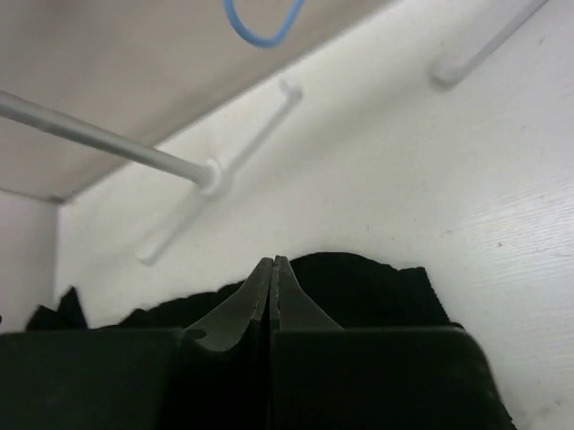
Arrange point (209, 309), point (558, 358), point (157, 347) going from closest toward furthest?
point (157, 347) → point (558, 358) → point (209, 309)

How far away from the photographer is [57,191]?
817 mm

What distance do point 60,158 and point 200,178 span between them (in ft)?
1.232

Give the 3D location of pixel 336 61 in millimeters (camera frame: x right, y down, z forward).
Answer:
(70, -216, 507)

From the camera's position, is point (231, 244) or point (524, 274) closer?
point (524, 274)

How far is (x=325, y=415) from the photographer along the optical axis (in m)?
0.029

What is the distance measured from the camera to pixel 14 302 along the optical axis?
2.456 feet

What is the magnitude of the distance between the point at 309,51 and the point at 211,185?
0.807 ft

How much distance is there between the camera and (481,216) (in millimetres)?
358

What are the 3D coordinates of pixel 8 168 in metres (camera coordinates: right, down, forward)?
(-0.550, -0.092, 0.708)

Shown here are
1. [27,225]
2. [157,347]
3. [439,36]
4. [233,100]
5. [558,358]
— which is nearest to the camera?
[157,347]

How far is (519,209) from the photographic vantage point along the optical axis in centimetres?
34.2

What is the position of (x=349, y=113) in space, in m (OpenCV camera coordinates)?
(0.082, -0.133, 0.474)

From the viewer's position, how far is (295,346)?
0.107ft

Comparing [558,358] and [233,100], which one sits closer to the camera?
[558,358]

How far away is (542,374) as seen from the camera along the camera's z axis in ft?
0.993

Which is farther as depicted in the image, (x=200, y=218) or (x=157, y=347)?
(x=200, y=218)

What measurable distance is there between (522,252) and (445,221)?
0.075 meters

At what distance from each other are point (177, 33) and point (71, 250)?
0.557 m

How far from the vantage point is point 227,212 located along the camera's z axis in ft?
1.814

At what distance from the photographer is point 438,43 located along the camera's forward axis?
0.430 meters

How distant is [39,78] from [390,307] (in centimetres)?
56.4

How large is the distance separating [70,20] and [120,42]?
5.8 centimetres
